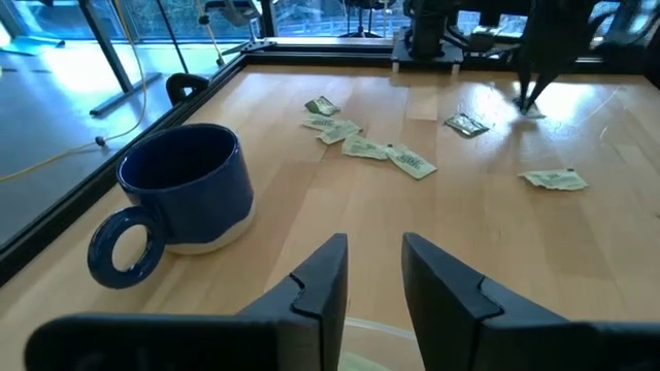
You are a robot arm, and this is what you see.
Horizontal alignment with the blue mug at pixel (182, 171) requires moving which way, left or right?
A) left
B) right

A) left

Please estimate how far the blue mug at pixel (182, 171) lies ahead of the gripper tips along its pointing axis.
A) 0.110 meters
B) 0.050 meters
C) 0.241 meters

C) 0.241 meters

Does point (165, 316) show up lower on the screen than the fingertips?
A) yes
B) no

A) yes

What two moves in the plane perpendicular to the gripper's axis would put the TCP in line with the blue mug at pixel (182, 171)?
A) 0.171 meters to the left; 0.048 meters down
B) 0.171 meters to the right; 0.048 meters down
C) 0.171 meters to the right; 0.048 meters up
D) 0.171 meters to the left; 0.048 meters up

A) 0.171 meters to the left; 0.048 meters down

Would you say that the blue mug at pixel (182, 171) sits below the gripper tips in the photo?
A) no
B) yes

A) no

